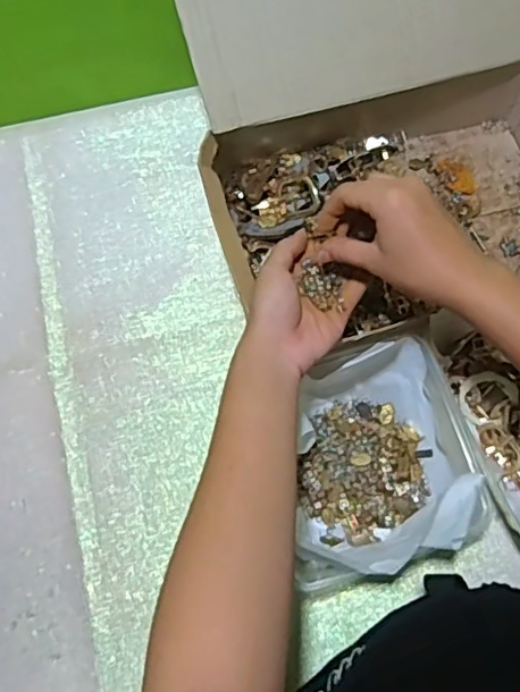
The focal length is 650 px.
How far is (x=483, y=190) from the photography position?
638mm

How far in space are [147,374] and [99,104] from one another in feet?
1.025

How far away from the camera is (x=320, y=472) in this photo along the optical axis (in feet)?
1.832

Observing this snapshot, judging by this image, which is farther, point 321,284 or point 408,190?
point 321,284

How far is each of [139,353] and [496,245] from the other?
1.173 ft

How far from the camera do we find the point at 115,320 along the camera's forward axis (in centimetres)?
63.0

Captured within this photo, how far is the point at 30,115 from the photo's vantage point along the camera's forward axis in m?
0.711

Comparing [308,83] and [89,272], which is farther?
[89,272]

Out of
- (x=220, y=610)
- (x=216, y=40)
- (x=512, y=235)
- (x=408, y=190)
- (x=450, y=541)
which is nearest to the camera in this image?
(x=220, y=610)

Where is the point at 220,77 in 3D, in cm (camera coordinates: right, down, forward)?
(-3.4, -23.1, 54.6)

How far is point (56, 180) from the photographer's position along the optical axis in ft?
2.254

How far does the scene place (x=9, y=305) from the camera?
650mm

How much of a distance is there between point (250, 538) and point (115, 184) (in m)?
0.439

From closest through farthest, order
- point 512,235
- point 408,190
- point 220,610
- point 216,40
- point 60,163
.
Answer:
point 220,610
point 408,190
point 216,40
point 512,235
point 60,163

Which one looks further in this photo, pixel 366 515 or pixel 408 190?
pixel 366 515

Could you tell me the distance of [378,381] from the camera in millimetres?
566

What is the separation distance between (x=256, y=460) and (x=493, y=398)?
0.246m

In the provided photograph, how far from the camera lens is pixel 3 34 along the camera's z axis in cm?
61.0

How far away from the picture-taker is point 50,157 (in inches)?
27.53

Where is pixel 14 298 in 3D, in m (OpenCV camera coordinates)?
(-0.232, -0.048, 0.651)

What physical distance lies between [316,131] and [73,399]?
33.2 centimetres

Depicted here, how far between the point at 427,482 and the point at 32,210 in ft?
1.525

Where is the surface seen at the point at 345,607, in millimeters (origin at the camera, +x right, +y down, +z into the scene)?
(70, 205, 541)
